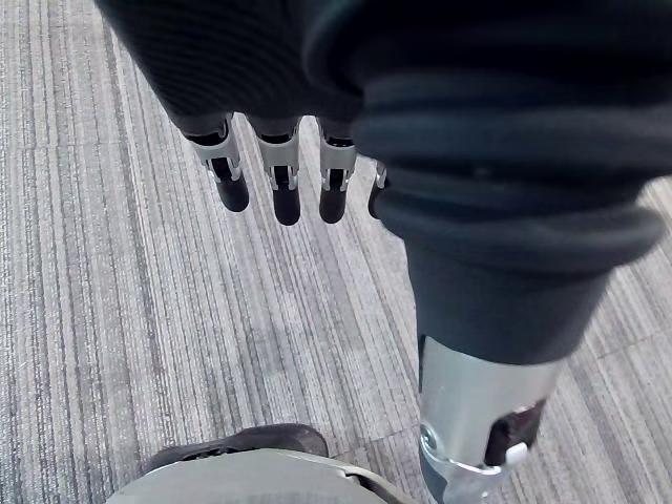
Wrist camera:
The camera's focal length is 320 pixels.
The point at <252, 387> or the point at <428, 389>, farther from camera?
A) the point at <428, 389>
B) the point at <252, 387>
B
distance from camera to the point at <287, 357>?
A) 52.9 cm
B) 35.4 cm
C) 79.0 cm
B
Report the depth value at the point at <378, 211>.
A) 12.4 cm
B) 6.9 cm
B
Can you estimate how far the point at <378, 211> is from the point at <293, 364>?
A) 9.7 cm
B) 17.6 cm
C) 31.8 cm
C
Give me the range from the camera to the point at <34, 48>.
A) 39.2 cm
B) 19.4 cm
A
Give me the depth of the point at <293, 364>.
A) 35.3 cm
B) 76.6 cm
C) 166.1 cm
A
